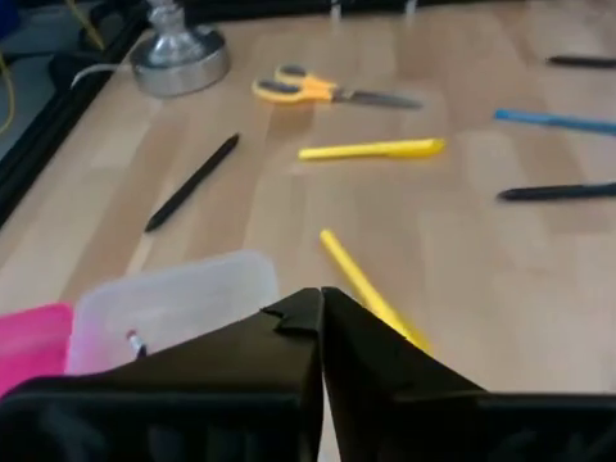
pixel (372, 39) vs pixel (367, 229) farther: Pixel (372, 39).
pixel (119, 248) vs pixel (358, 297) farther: Pixel (119, 248).
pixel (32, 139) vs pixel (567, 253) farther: Pixel (32, 139).
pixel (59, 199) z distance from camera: 39.7 cm.
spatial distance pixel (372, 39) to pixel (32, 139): 44.2 cm.
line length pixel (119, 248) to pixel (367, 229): 21.1 cm.
